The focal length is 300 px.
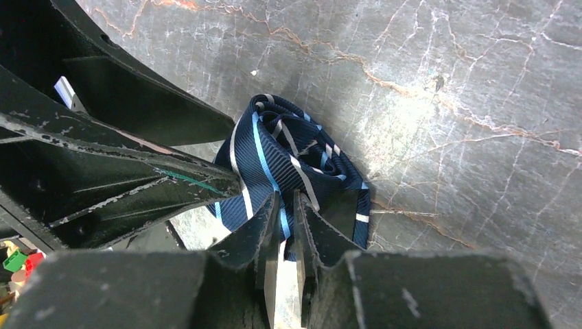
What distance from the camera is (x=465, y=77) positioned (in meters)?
0.116

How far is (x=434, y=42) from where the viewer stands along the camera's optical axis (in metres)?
0.122

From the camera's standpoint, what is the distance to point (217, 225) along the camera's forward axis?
224 millimetres

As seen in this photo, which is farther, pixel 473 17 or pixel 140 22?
pixel 140 22

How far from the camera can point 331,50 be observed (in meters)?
0.151

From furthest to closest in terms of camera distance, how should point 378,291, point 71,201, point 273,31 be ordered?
point 273,31
point 71,201
point 378,291

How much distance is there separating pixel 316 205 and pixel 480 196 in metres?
0.068

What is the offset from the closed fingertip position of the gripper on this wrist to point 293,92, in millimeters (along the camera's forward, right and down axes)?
(20, 4, -59)

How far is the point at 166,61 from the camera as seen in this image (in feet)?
0.809

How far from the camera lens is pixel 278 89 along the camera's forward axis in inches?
6.91

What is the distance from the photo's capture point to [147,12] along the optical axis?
25.9 cm

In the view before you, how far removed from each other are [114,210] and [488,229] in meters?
0.163

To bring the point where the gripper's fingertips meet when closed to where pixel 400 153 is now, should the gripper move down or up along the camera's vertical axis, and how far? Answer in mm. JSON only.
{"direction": "up", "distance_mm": 22}

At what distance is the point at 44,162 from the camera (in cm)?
11.5

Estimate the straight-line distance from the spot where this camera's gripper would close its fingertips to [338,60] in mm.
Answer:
75

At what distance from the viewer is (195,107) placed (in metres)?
0.168

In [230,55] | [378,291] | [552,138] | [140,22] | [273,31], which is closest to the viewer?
[378,291]

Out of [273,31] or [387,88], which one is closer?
[387,88]

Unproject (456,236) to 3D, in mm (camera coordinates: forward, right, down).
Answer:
(124, 70, 30)

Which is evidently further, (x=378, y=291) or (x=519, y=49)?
(x=519, y=49)

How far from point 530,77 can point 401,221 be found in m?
0.074

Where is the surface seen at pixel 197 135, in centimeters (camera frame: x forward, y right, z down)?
(18.2, -5.6, -1.9)

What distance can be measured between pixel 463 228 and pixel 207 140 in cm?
14.5

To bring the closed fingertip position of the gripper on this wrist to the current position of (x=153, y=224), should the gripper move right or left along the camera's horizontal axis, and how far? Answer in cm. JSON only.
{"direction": "left", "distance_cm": 6.5}

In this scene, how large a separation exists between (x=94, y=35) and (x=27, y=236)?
94mm

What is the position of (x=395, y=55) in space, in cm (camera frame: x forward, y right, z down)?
(13.2, 4.8, -4.9)

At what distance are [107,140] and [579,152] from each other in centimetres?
16.7
